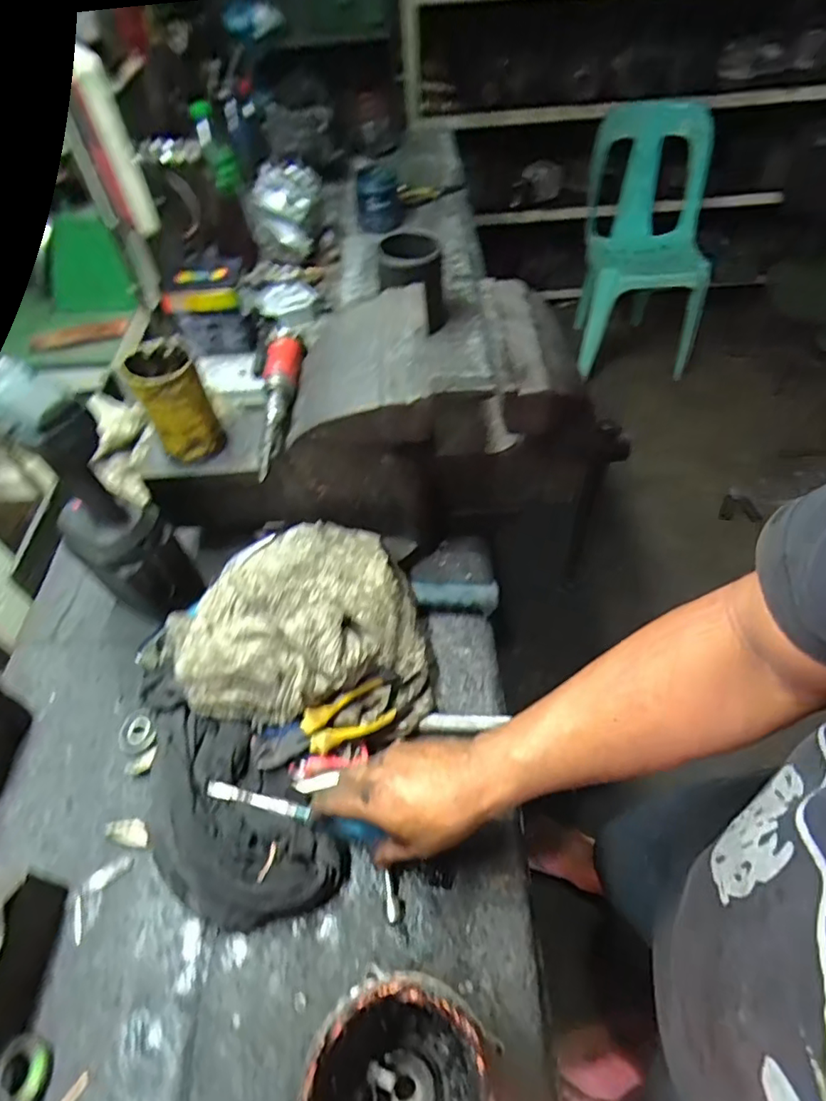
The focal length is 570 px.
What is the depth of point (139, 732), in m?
0.60
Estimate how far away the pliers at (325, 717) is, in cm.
57.0
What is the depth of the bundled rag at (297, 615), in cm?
62.7
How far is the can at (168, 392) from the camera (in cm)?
63.1
